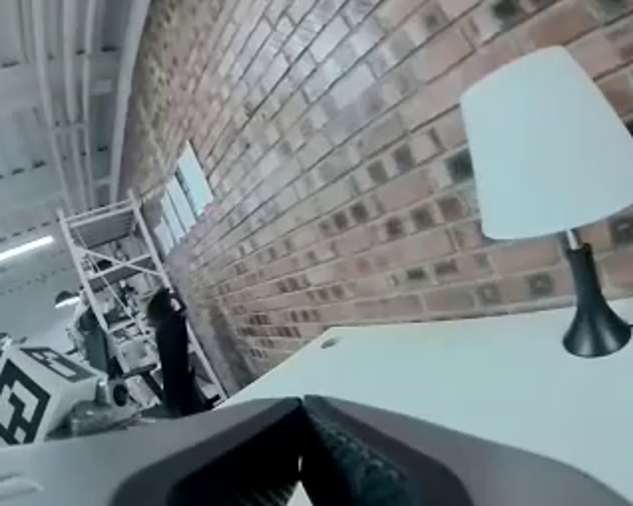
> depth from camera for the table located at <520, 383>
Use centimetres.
33.7 centimetres, roughly.
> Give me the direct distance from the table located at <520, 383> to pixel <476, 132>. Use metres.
Just about 0.321 metres.
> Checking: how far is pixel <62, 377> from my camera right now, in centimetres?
Approximately 15.5 centimetres.
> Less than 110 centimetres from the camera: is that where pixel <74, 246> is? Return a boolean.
false
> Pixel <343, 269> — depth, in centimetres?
The depth is 80.9 centimetres.
